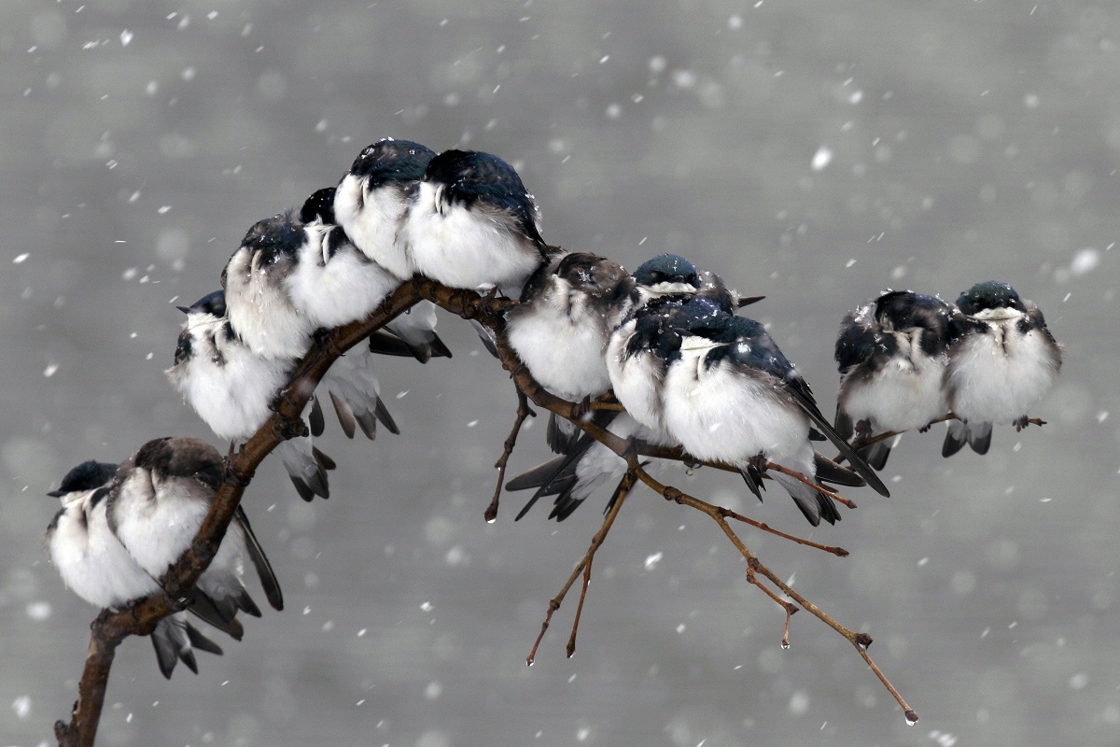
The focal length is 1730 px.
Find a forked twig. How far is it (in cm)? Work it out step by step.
Location: (583, 568)
Edges: (532, 664), (633, 472)
Span in pixels = sqrt((633 - 532)^2 + (664 - 472)^2) = 217 px
Actual span: about 10.6 cm
Depth = focal length * actual span / span in pixels = 1730 * 10.6 / 217 = 84.5 cm
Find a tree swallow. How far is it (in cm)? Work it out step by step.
Location: (743, 403)
Edges: (671, 320), (839, 515)
Span in pixels = sqrt((839 - 671)^2 + (515 - 320)^2) = 257 px
Actual span: about 12.2 cm
Depth = focal length * actual span / span in pixels = 1730 * 12.2 / 257 = 82.1 cm
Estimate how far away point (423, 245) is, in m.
0.878
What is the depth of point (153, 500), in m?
0.997
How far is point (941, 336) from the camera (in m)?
0.858
